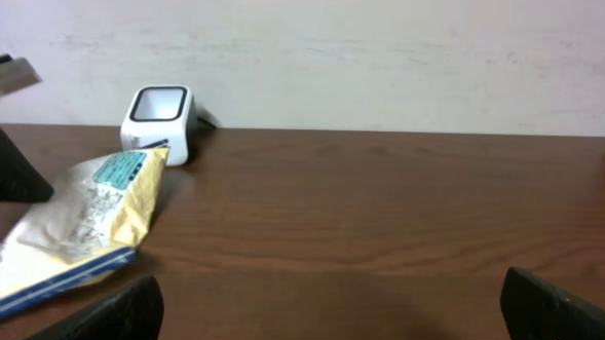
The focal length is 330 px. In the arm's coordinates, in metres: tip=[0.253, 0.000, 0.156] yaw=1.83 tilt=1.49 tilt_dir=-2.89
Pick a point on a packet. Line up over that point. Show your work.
Packet: at (74, 239)
Spot straight below the gripper: below the picture
Error right in the picture: about -0.225 m
Error up in the picture: about 0.168 m
Picture right, in the arm's axes = (cos(yaw), sin(yaw)) = (cos(1.83), sin(1.83)) = (-0.256, 0.967)
Picture up, in the arm's axes = (-sin(yaw), cos(yaw)) = (-0.967, -0.256)
Move = error right * picture right + error up * picture up = -0.225 * (-0.256, 0.967) + 0.168 * (-0.967, -0.256) = (-0.105, -0.261) m
Goal = tip + move = (0.253, 0.000) + (-0.105, -0.261) = (0.148, -0.261) m
Length of the move = sqrt((-0.105)^2 + (-0.261)^2) = 0.281 m
Lined up to begin with (within 0.02 m)? 0.281 >= 0.02, so no
